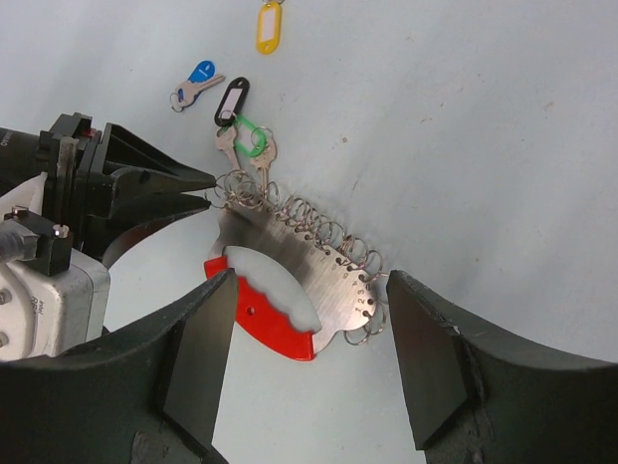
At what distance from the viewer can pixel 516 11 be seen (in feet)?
0.831

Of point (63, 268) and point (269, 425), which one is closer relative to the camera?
point (63, 268)

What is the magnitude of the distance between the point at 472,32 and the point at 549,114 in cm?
7.9

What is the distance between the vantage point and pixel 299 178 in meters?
0.298

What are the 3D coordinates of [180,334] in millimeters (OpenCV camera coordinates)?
(-29, 23, 88)

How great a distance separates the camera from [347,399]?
256mm

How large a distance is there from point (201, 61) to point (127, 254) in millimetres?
191

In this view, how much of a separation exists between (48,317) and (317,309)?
17.1 centimetres

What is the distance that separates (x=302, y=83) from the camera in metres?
0.312

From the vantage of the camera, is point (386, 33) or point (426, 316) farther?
point (386, 33)

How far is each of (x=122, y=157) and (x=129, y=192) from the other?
0.156 ft

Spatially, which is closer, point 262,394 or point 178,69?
point 262,394

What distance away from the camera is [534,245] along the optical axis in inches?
8.91

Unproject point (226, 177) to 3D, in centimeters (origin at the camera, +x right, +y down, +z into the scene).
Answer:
(-6.9, -4.5, 32.6)

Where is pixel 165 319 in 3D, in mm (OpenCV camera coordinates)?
(-35, 21, 96)

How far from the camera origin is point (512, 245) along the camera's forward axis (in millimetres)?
231

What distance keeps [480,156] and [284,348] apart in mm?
185

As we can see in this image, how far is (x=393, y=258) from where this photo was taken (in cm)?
25.9

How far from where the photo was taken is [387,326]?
0.253 meters

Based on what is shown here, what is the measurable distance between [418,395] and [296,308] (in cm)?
18.1

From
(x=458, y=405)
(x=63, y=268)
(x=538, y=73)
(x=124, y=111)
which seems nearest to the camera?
(x=458, y=405)

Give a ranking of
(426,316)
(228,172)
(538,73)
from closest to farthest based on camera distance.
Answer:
(426,316) < (538,73) < (228,172)

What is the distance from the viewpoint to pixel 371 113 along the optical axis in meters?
0.283
